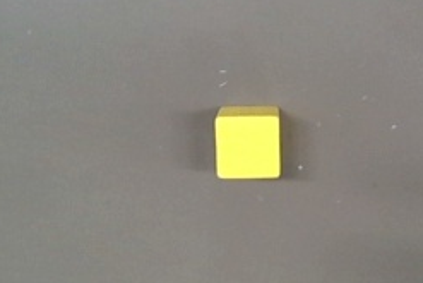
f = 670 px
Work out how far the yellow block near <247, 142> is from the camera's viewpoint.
521 mm from the camera.
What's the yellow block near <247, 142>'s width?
Roughly 52 mm.
